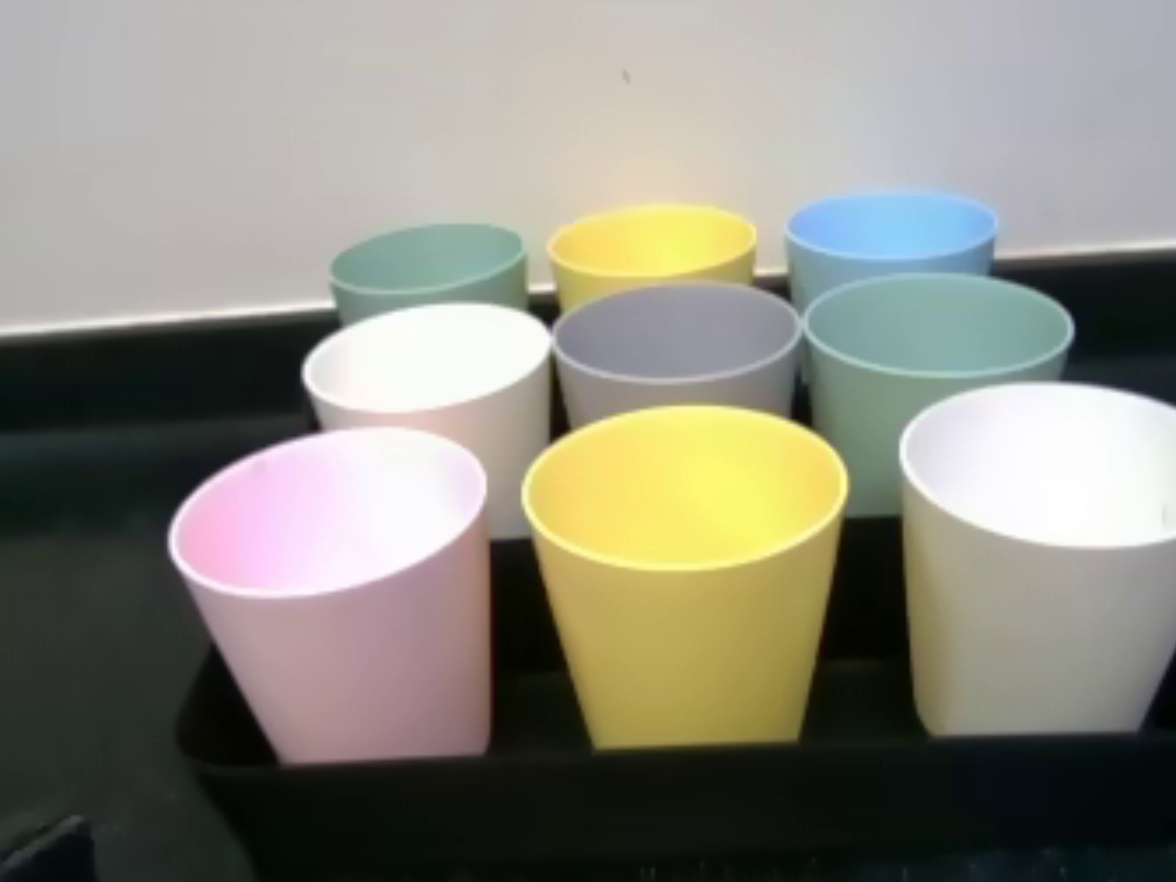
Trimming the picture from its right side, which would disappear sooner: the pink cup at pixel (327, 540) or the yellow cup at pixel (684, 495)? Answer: the yellow cup
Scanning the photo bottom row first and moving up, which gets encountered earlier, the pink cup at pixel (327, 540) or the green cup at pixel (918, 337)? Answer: the pink cup
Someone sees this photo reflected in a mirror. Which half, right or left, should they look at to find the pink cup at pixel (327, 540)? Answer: right
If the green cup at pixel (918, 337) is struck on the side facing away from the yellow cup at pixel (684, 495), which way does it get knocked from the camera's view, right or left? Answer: left
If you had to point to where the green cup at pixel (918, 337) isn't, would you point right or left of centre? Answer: left
